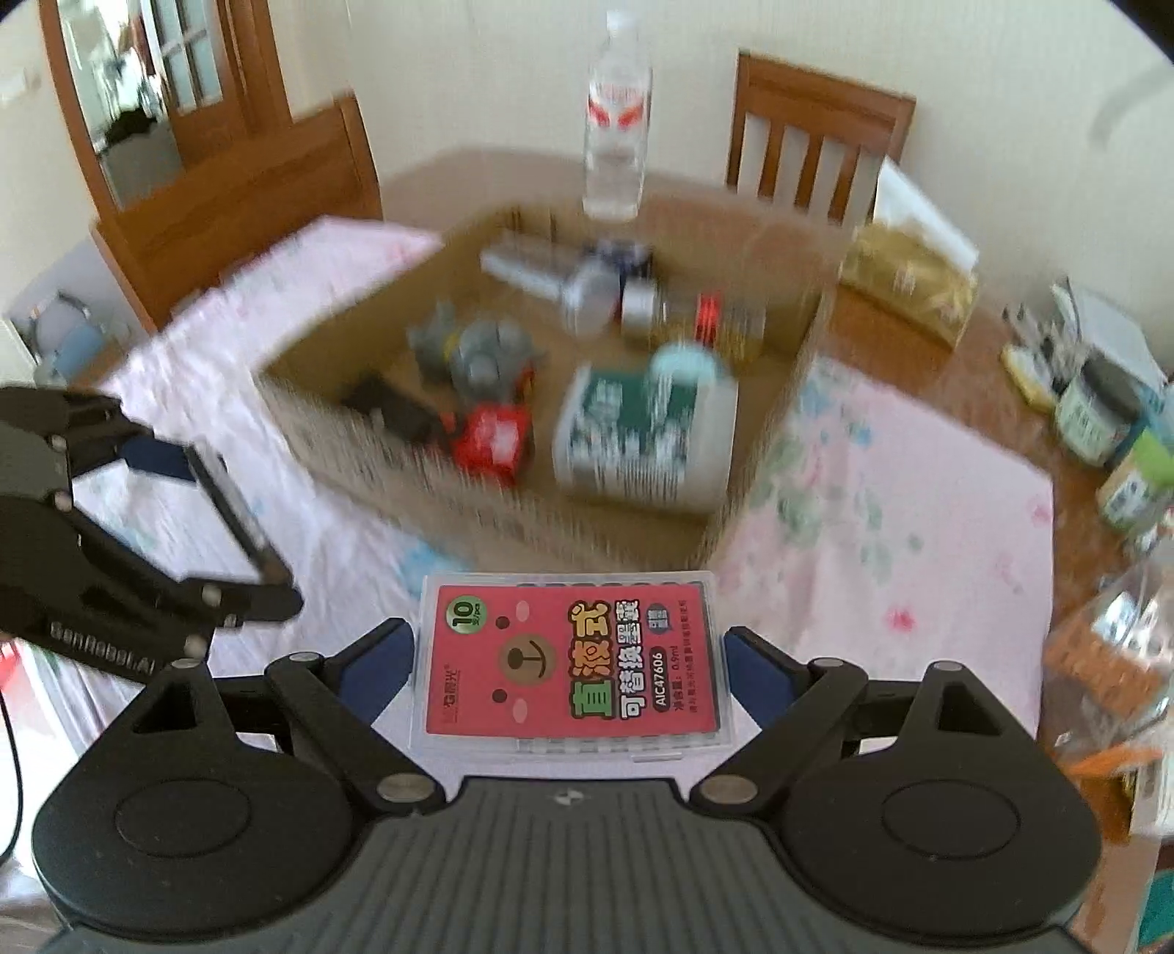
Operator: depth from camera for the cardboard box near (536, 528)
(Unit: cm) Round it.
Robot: 20 centimetres
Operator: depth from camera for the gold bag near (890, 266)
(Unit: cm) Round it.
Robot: 40 centimetres
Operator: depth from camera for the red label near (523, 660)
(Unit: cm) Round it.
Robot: 13 centimetres
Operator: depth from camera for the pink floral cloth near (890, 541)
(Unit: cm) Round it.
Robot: 28 centimetres
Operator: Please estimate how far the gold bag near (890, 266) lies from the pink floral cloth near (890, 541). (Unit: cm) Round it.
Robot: 28 centimetres
